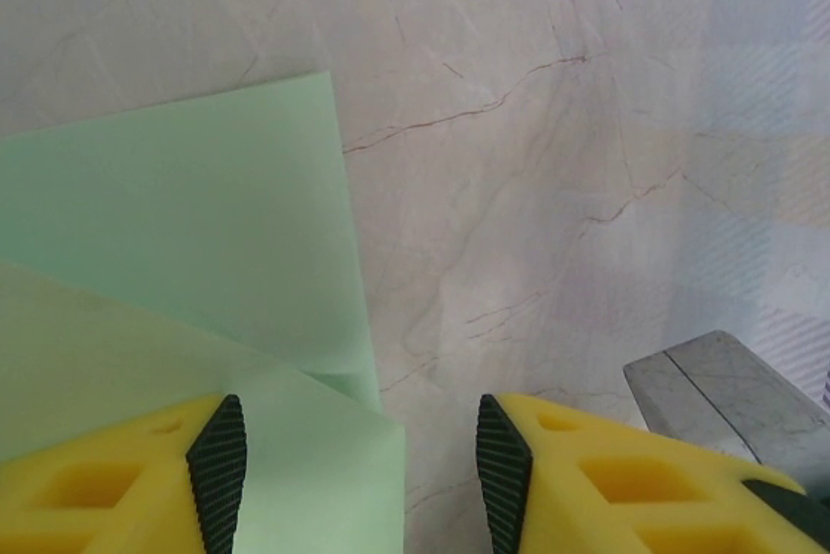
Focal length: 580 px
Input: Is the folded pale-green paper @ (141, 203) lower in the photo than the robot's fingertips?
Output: No.
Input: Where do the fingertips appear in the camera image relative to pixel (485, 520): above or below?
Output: The fingertips appear above pixel (485, 520) in the camera image.
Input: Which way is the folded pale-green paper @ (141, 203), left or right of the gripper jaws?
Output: It's left for the folded pale-green paper @ (141, 203).
